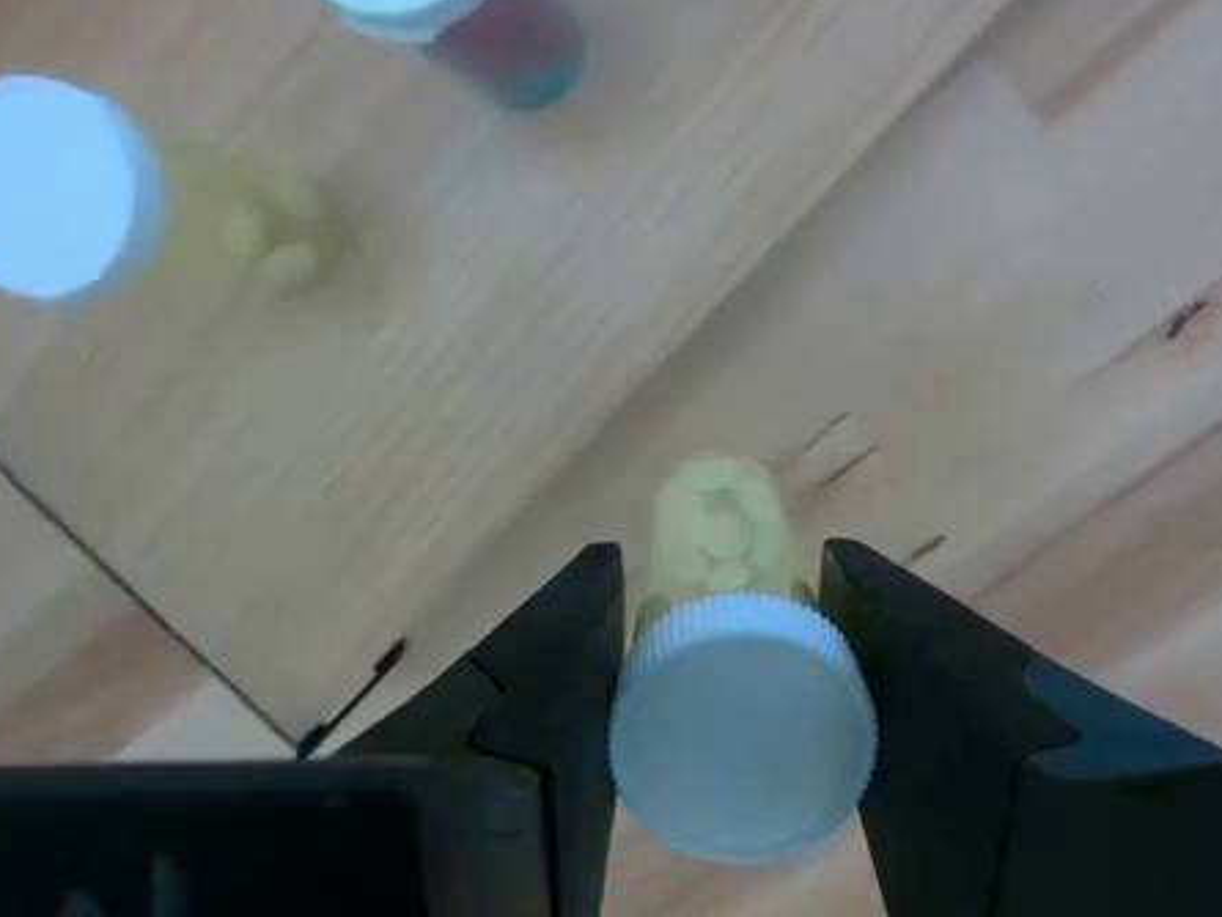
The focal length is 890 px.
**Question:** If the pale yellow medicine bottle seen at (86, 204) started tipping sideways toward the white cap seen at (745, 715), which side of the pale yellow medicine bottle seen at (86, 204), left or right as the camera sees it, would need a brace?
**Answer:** right

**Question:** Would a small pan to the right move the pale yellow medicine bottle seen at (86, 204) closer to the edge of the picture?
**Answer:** yes

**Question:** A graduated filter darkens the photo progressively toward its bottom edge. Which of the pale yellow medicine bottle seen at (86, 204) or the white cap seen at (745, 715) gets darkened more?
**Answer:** the white cap

